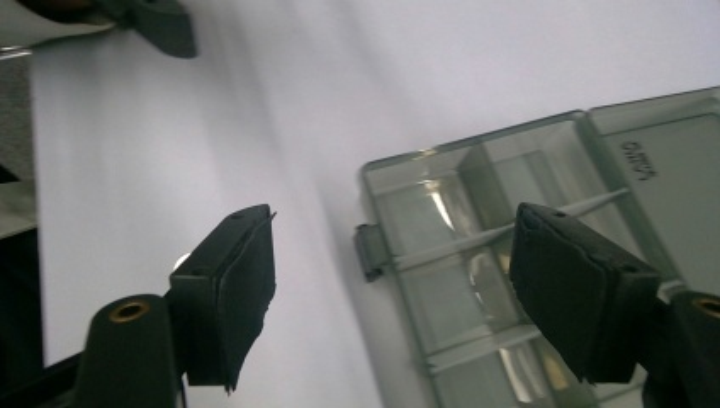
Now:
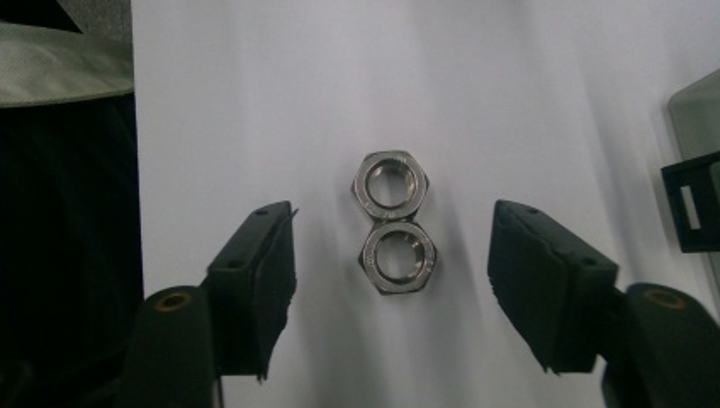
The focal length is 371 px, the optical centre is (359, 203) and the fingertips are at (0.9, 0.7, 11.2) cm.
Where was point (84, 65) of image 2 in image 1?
[9, 208]
